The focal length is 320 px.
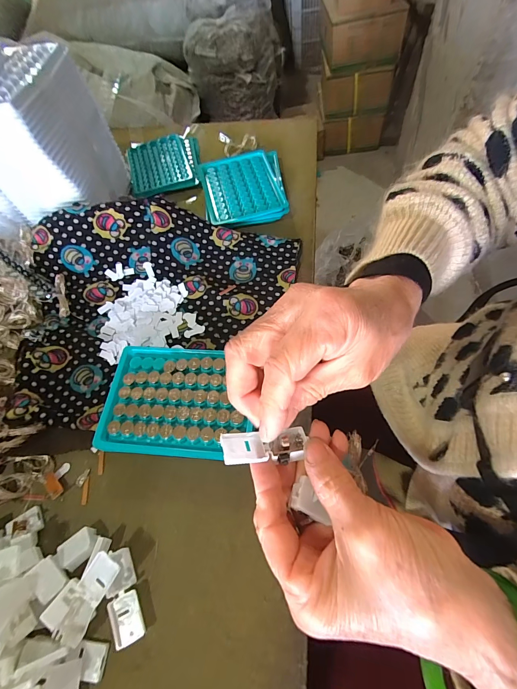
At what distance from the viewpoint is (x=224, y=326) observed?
328 mm

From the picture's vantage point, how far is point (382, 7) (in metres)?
1.485

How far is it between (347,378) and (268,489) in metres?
0.078

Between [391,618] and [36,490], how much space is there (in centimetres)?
28.1

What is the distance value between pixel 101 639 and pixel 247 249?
35.8 cm

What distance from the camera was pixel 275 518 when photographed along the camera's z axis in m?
0.175

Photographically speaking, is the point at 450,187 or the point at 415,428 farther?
the point at 415,428

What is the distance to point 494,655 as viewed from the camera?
0.446 ft

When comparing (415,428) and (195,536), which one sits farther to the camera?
(415,428)

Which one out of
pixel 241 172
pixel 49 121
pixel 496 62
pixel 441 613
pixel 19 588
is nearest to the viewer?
pixel 441 613

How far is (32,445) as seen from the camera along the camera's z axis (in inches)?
11.11

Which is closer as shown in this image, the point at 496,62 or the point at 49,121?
the point at 49,121

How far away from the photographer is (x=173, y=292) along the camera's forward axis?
1.153 feet

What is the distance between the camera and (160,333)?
0.327 m

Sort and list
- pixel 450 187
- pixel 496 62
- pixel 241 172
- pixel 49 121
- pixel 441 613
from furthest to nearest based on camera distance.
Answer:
pixel 496 62 → pixel 241 172 → pixel 49 121 → pixel 450 187 → pixel 441 613

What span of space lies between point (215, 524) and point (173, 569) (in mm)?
41

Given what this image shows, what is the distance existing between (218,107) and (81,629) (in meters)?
1.859

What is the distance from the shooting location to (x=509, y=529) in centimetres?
23.8

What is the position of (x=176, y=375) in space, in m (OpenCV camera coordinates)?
(-0.073, 0.027, 0.284)

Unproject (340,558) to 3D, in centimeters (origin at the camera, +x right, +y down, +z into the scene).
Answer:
(4.0, 10.4, 15.4)

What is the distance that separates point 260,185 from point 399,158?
148.6 cm

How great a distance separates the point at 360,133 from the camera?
154.6cm

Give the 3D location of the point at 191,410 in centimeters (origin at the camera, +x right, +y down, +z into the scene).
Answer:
(-5.6, 5.6, 26.6)
